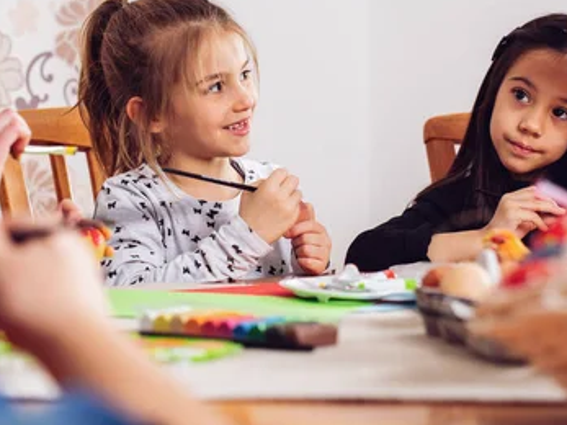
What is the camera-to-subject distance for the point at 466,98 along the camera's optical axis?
296 centimetres

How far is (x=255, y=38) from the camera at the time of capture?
2989 mm

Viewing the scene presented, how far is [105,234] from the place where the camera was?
121cm

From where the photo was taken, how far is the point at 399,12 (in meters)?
3.10

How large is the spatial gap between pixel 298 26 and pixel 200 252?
1.44m

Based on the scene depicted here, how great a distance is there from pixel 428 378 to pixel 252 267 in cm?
113

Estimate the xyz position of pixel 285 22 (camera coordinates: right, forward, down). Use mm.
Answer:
(4, 3037, -503)

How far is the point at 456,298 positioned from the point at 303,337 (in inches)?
4.5

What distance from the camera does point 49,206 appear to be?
263 centimetres

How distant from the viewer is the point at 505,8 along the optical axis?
114 inches

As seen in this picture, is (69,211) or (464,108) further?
(464,108)

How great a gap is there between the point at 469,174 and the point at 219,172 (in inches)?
16.6

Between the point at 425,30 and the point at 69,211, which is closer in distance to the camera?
the point at 69,211

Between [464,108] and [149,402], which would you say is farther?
[464,108]

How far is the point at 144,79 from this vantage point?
1.97 meters

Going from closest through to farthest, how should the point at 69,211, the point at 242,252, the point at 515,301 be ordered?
the point at 515,301 < the point at 69,211 < the point at 242,252

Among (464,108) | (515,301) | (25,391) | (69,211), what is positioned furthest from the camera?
(464,108)

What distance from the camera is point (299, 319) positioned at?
0.89 metres

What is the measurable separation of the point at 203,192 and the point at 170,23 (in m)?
0.29

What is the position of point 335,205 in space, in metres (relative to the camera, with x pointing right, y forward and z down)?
(0.14, 3.11, -0.02)

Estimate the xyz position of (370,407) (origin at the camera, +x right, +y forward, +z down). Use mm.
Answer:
(43, 581, 97)

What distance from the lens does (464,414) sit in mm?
570

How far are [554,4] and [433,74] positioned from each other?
0.38 m
